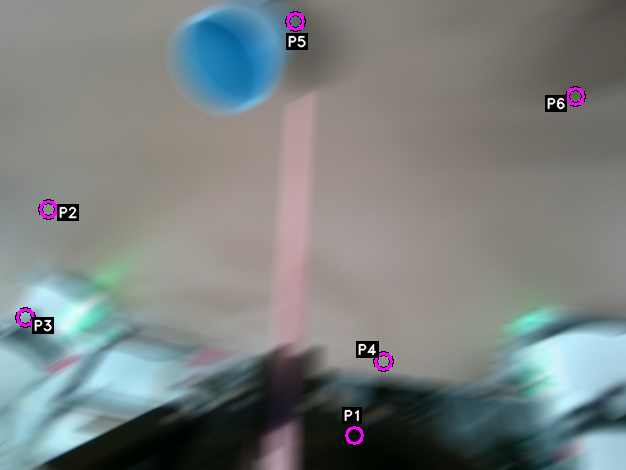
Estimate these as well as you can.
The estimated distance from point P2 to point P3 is 30.0 cm.
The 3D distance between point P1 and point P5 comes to 37.5 cm.
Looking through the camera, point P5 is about 36.9 cm away.
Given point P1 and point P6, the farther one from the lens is point P6.
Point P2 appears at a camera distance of 66.4 cm.
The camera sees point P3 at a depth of 80.3 cm.
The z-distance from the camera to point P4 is 76.3 cm.
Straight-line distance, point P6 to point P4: 57.0 cm.
